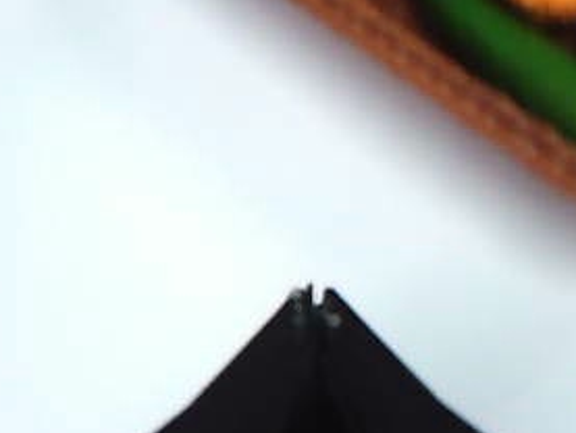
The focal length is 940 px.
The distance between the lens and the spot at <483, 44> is 34.9 centimeters.
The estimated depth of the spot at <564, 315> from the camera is 33.4 centimeters.
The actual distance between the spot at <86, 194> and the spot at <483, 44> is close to 17.6 centimeters.
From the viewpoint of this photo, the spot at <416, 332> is 34.3 centimeters away.
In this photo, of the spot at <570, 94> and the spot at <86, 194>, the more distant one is the spot at <86, 194>.
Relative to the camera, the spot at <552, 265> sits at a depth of 34.3 centimeters.
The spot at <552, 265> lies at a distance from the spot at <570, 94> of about 6.4 centimeters.
